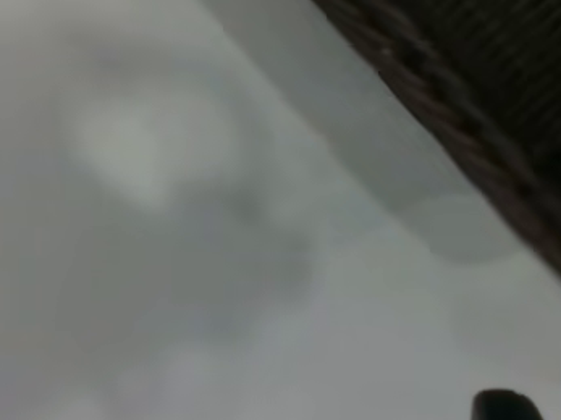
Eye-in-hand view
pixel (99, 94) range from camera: 35.0 cm
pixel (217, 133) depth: 36.0 cm
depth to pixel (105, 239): 35.2 cm
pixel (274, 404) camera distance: 37.1 cm
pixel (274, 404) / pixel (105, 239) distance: 8.8 cm
